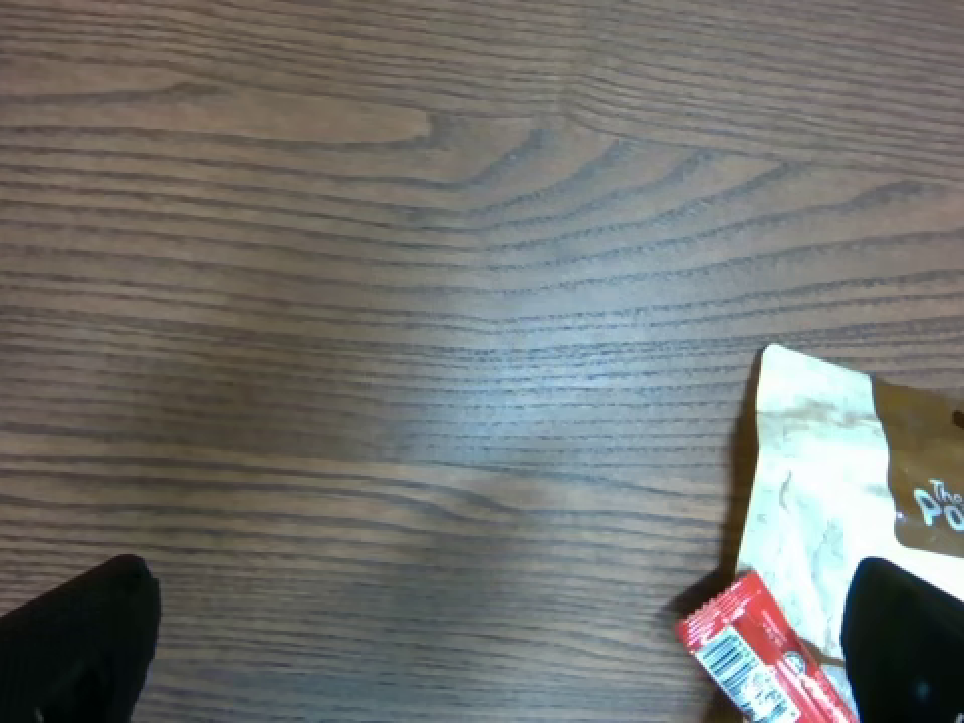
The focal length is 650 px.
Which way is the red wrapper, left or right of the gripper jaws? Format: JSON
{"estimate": "right"}
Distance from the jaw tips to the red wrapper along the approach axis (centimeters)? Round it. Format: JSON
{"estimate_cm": 8}
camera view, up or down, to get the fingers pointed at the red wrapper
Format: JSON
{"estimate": "down"}
